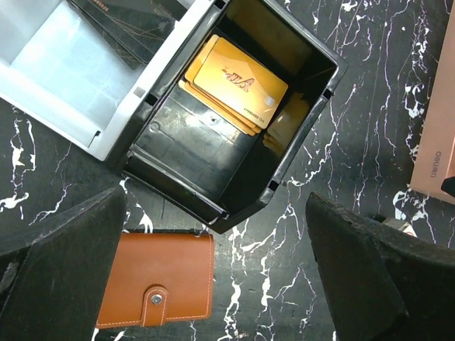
how far do I still have to push forward to be even with the card holder at (160, 282)
0.7 cm

Which way is the card holder at (160, 282) from the gripper, left or right?
left

